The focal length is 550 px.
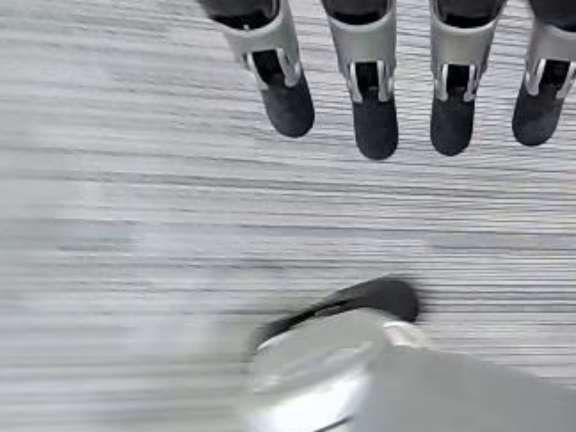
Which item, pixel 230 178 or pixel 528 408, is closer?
pixel 528 408

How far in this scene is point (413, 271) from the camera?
545 mm

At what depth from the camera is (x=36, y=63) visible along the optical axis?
58.5cm

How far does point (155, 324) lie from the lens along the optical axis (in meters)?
0.545

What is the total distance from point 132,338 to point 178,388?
6.1 centimetres

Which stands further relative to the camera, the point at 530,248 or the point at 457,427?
the point at 530,248

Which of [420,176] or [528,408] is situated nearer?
[528,408]

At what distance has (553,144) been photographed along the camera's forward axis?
0.563 m

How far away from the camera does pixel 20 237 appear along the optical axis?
0.561 metres

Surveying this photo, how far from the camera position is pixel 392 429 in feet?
0.594

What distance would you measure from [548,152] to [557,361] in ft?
0.731

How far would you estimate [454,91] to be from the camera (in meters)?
0.154

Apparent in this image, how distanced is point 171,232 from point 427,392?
402 mm

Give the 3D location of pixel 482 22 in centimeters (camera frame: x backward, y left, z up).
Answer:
(-12.6, -4.6, 4.6)

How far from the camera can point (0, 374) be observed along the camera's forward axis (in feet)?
1.788

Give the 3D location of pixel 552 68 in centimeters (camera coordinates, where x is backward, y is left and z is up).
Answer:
(-13.2, -6.7, 3.8)

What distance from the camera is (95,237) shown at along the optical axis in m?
0.559

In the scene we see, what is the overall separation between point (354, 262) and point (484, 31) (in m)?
0.428

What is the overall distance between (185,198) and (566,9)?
51.4 cm

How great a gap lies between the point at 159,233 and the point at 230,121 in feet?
0.416

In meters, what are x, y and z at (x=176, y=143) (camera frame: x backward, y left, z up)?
(-0.571, 0.102, 0.070)
